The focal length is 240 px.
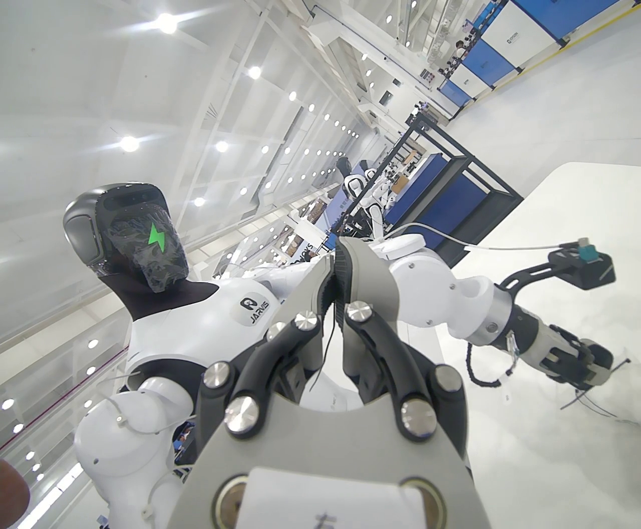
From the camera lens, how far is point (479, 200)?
1753 millimetres

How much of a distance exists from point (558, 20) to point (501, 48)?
1.110m

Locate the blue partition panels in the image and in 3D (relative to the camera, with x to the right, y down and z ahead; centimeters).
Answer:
(551, 14), at (240.8, -267.2, 236.4)

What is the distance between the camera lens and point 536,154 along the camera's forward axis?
2023mm

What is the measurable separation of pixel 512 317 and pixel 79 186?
15.136 ft

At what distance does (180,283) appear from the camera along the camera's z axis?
0.480m

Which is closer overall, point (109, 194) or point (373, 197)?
point (109, 194)

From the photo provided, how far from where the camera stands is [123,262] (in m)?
0.410

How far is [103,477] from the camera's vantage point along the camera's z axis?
0.266 meters

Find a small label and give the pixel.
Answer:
(324, 519)

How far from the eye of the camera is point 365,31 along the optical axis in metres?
4.475

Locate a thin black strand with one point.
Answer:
[327,348]

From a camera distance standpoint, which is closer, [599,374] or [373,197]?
[599,374]

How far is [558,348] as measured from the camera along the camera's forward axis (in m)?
0.242

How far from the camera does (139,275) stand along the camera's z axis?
42.3 centimetres

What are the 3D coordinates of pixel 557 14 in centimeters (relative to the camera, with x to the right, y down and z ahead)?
(243.1, -262.5, 230.9)

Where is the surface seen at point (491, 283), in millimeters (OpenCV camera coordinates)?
(175, 33, 265)

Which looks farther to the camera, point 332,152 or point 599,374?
point 332,152

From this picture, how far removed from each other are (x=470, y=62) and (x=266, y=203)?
17.250ft

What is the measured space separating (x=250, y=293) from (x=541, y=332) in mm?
484
